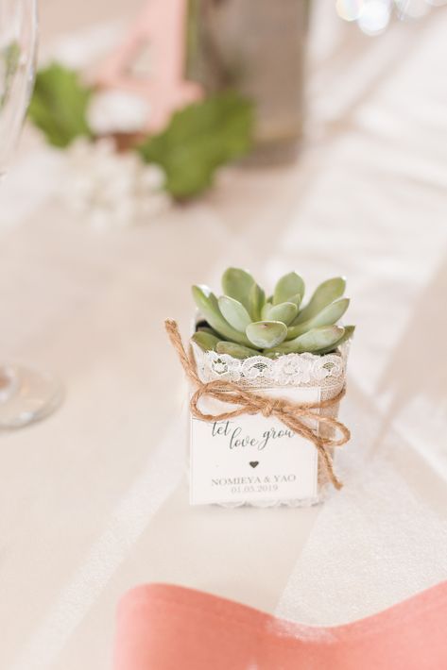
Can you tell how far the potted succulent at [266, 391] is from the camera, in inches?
18.6 inches.
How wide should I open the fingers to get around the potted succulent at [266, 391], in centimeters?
5.2 centimeters.
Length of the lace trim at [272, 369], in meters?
0.050 meters.
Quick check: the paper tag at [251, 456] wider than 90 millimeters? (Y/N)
N.
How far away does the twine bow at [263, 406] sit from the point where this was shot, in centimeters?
47.2 centimeters.
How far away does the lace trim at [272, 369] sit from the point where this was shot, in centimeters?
47.0 centimeters.
